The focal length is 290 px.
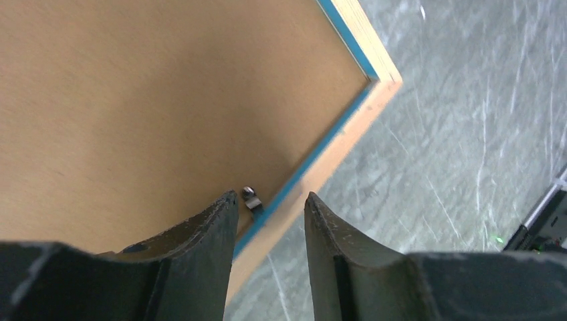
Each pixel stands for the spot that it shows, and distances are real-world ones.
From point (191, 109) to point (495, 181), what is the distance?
0.305 metres

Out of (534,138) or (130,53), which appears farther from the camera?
(534,138)

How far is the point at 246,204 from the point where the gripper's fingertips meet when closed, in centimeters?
1.8

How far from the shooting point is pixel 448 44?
221 mm

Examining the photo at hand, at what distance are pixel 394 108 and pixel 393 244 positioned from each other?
11.0 cm

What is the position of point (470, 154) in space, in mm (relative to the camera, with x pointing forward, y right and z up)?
(261, 171, 7)

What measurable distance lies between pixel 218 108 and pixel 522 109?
1.023 ft

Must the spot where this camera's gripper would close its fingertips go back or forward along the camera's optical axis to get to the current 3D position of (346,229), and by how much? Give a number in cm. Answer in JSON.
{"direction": "back", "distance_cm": 5.5}

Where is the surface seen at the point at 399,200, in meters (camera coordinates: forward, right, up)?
(0.228, 0.093, -0.030)

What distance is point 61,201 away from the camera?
12.0 centimetres

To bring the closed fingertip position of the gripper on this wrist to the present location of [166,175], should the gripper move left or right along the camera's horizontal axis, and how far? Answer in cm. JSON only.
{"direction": "left", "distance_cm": 4.9}

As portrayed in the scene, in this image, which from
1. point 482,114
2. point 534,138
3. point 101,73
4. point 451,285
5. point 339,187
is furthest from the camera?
point 534,138

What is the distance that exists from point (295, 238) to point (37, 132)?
0.143 meters

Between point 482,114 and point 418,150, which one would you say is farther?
point 482,114

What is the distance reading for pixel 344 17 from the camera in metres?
0.160

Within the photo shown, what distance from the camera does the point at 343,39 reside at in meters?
0.169

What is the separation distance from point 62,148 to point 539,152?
0.431 meters

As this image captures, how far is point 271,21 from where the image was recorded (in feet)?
0.480

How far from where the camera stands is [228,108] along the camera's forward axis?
145mm

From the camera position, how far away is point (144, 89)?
0.414 ft

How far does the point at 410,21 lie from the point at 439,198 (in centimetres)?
14.9

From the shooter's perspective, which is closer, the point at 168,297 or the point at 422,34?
the point at 168,297

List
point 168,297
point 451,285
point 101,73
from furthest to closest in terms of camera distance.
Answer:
point 101,73
point 168,297
point 451,285

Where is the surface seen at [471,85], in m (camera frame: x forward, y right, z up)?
(0.243, 0.160, 0.066)

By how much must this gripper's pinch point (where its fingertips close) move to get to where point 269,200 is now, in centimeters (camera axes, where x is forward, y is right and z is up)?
(1.7, -0.2, -0.5)

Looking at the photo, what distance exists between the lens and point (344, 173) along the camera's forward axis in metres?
0.197

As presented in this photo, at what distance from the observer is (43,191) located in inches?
4.59
